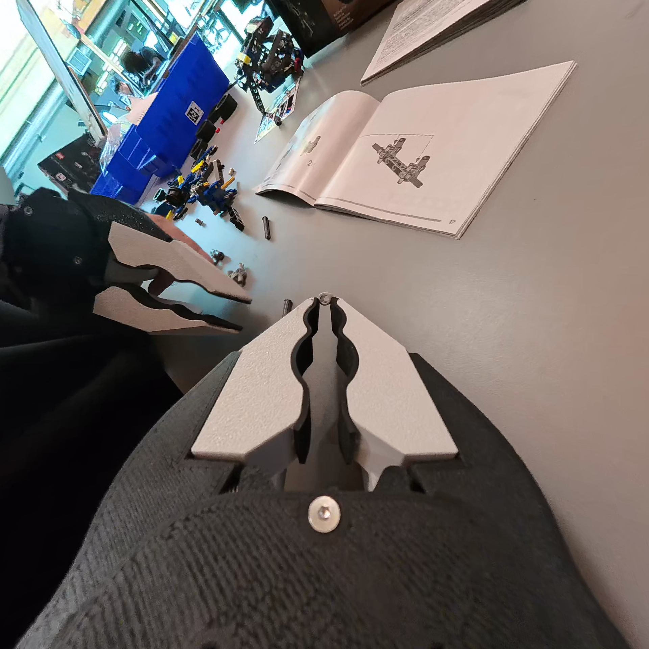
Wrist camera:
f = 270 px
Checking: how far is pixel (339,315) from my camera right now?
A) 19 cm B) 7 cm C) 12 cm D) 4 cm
C

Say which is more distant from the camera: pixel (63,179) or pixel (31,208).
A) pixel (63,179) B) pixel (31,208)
A

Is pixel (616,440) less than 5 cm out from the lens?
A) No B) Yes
A

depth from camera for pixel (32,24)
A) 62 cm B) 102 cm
B

